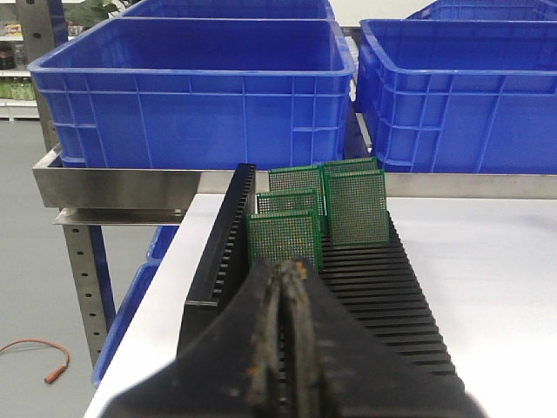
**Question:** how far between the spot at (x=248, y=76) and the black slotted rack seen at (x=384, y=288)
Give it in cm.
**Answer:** Approximately 31 centimeters.

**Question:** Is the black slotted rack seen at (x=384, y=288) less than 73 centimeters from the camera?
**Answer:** Yes

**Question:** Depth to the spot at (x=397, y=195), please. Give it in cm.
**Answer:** I'd say 62 centimeters.

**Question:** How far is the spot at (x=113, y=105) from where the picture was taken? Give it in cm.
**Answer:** It's 57 centimeters away.

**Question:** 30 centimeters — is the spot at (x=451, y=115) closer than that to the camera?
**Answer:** No

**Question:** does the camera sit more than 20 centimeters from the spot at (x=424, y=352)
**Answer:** Yes

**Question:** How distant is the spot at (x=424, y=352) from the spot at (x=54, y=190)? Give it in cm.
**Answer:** It's about 56 centimeters.

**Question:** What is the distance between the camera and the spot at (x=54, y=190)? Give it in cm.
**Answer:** It's about 63 centimeters away.

